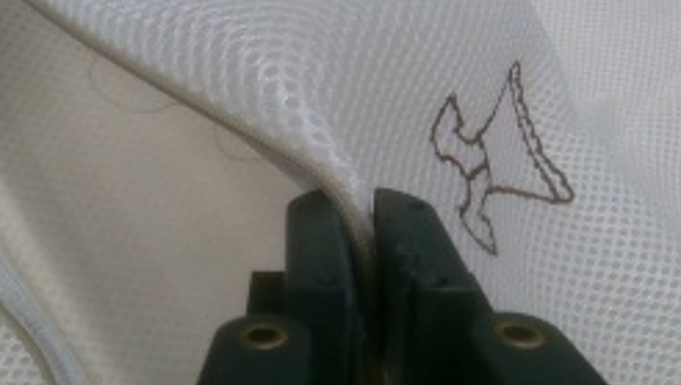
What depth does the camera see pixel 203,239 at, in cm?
Maybe 20.2cm.
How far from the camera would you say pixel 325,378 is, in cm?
Somewhere near 7.4cm.
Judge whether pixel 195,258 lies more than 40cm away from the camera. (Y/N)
N
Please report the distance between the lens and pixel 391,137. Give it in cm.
17.1cm, roughly.
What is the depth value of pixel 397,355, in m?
Depth: 0.079m.
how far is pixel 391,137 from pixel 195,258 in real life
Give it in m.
Straight line: 0.079m.
